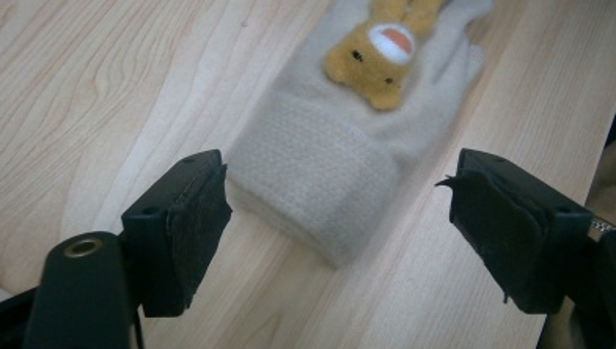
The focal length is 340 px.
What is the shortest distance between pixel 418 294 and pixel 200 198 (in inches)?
5.28

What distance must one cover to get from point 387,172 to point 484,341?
0.335ft

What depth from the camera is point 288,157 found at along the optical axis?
0.146 metres

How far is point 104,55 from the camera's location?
0.654 feet

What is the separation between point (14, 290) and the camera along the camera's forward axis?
16.1 cm

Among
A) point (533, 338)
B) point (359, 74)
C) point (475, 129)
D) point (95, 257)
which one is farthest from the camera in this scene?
point (475, 129)

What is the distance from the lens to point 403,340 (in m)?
0.166

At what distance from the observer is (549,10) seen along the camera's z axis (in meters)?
0.235

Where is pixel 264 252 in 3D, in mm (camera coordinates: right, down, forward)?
(-22, 40, 174)

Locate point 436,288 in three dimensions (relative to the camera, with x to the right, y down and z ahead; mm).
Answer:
(67, 59, 174)

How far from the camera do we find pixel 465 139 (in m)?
0.200

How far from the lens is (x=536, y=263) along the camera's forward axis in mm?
71

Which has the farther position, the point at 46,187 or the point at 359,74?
the point at 46,187

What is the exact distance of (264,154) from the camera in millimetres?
147

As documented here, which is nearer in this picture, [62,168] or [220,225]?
[220,225]

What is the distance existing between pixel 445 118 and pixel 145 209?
14.8 centimetres

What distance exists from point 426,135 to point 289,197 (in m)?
0.075

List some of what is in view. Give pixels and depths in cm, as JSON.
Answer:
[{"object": "cuff", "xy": [315, 178], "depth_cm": 14.5}]
